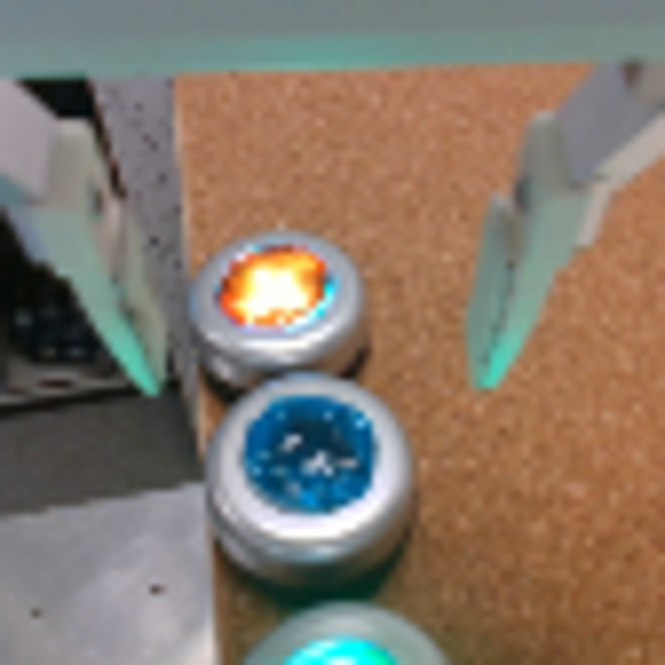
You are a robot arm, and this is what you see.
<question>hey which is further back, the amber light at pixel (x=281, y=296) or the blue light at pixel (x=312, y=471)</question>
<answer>the amber light</answer>
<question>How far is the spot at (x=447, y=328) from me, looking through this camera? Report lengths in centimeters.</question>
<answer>roughly 34.6 centimeters</answer>
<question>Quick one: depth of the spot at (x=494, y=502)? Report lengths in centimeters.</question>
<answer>roughly 29.4 centimeters</answer>
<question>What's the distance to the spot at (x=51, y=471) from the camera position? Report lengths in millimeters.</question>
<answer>roughly 1788 millimeters</answer>
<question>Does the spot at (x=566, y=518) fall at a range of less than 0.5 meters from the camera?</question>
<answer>yep</answer>
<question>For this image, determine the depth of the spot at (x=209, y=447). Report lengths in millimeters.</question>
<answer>roughly 268 millimeters</answer>
